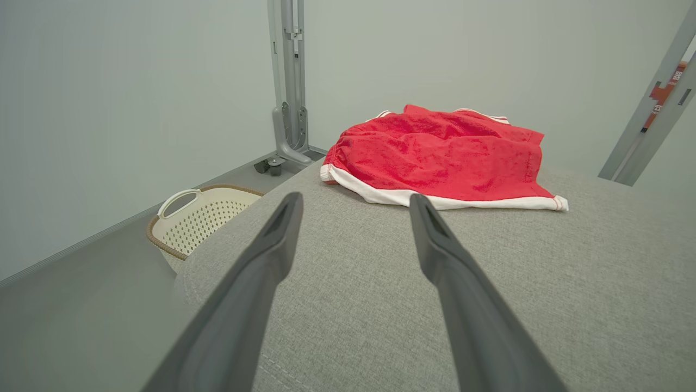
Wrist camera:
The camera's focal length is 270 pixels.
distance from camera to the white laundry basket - 63.8 centimeters
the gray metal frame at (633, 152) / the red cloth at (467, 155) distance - 58.2 centimeters
